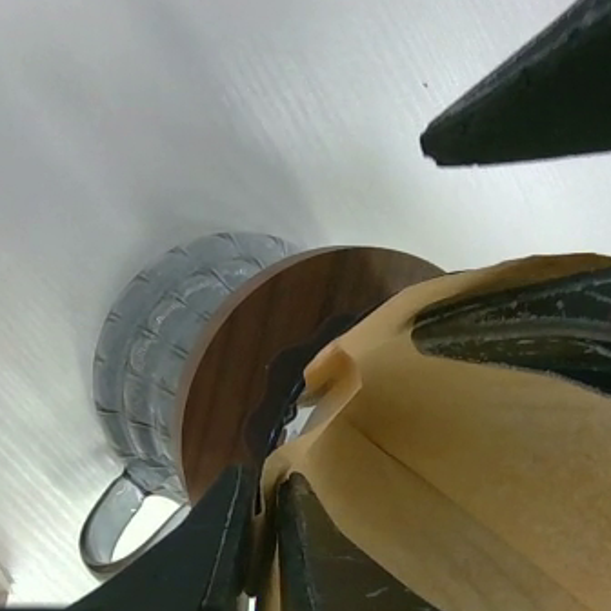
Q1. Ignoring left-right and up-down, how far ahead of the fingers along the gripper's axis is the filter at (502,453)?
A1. ~19 mm

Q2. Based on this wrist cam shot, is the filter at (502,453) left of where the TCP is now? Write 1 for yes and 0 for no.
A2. 0

